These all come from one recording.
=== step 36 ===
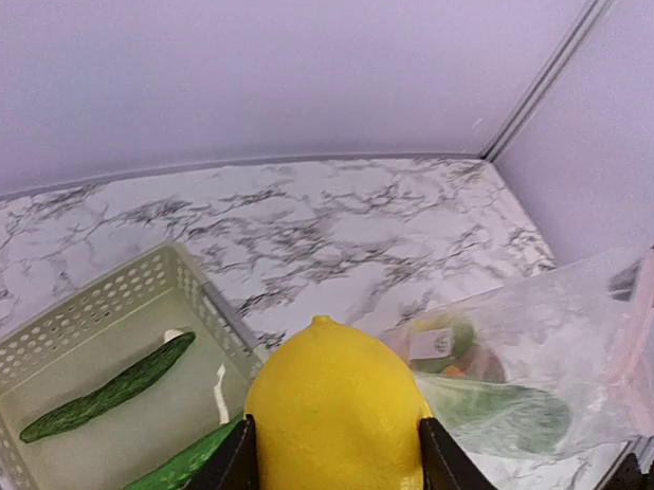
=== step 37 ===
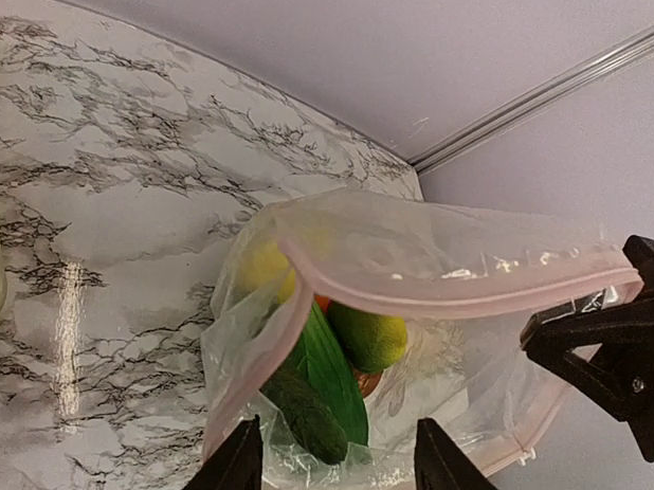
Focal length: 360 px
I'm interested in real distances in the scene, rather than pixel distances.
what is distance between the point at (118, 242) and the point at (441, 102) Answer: Just about 0.567 metres.
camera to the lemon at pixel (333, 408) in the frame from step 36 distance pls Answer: 0.078 metres, roughly.
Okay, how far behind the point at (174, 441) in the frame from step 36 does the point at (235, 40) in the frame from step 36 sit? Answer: Depth difference is 0.099 metres.
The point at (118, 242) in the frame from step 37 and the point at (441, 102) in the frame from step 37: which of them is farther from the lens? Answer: Farther: the point at (441, 102) in the frame from step 37
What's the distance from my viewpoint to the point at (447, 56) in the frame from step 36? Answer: About 0.510 metres.
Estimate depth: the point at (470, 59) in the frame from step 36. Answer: 0.523 metres, roughly.
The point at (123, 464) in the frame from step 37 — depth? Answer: About 0.194 metres.
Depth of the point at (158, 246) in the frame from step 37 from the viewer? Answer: 0.285 metres.
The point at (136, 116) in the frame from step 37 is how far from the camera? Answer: 0.310 metres.
